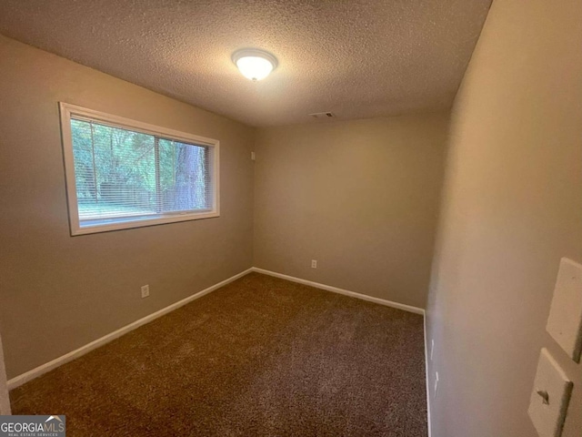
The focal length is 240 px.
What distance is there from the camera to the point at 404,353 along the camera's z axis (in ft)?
7.04

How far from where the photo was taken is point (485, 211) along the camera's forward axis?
2.84ft

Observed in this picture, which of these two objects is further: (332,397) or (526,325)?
(332,397)

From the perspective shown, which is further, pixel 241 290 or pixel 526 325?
pixel 241 290

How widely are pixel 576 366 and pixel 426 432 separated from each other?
1.63m

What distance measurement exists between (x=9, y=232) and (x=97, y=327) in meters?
1.01

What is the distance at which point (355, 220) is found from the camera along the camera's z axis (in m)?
3.10

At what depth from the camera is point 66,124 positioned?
1.76m

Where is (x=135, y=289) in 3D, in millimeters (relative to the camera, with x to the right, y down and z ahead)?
(-1514, 684, 2338)

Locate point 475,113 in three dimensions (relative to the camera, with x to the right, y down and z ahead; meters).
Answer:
(0.90, -0.51, 1.17)

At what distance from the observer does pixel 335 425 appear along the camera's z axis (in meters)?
1.49

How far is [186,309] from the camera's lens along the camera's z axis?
273 cm

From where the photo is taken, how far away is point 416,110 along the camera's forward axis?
2.53 meters

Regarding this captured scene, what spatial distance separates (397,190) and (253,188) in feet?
6.77

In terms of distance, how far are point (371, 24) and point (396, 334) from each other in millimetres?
2543

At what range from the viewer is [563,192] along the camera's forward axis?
391 mm

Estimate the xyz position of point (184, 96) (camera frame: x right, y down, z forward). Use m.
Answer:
(-1.07, -1.21, 2.41)

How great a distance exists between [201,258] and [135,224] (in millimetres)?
923

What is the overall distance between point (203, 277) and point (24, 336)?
1.56 m

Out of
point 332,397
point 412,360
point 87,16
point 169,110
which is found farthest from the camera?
point 169,110

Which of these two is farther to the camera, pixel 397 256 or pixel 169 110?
pixel 397 256

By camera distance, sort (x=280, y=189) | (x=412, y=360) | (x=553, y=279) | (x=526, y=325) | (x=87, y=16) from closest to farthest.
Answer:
(x=553, y=279) → (x=526, y=325) → (x=87, y=16) → (x=412, y=360) → (x=280, y=189)

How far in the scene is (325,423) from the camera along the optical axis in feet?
4.90
